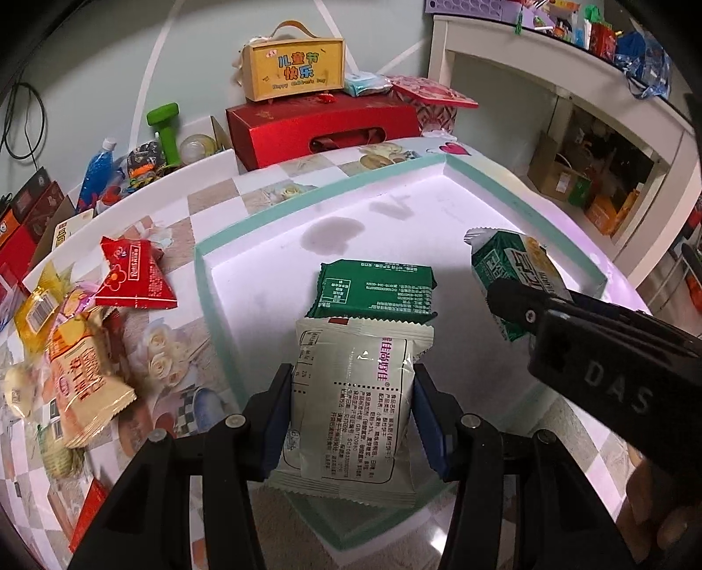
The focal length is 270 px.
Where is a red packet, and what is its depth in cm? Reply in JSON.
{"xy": [131, 276], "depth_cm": 15.8}
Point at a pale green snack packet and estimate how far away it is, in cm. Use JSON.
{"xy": [351, 403], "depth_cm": 10.1}
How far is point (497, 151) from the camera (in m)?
1.038
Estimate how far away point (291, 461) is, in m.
0.097
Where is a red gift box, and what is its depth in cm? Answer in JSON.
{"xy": [324, 127], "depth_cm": 37.4}
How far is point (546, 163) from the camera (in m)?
1.073
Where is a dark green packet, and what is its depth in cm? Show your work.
Pixel: (377, 289)
Endpoints: (316, 287), (432, 295)
Size in the image = √((432 - 316)² + (295 - 287)²) = 116 px
Real size ≈ 7.1 cm
Depth = focal length × real size / size in the image = 270 × 7.1 / 116 = 16.5 cm
